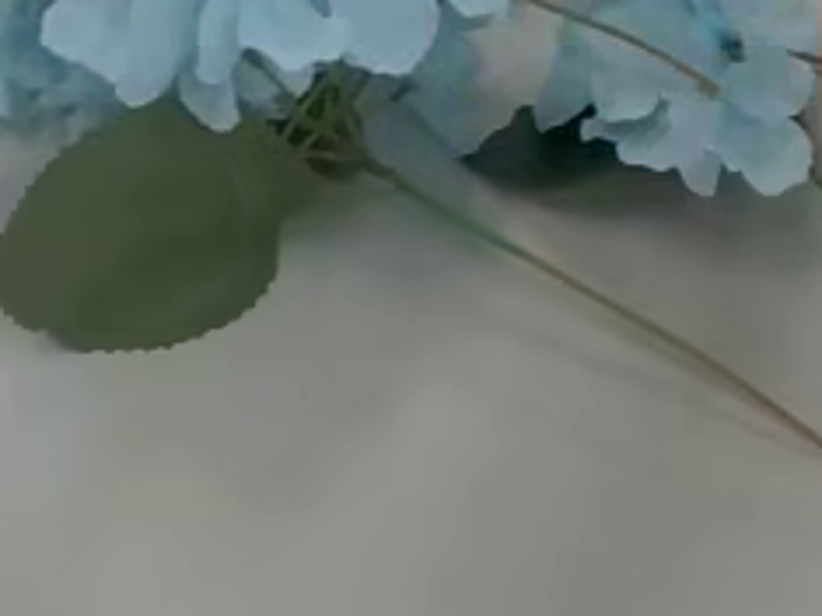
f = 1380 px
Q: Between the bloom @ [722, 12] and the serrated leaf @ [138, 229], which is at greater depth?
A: the bloom
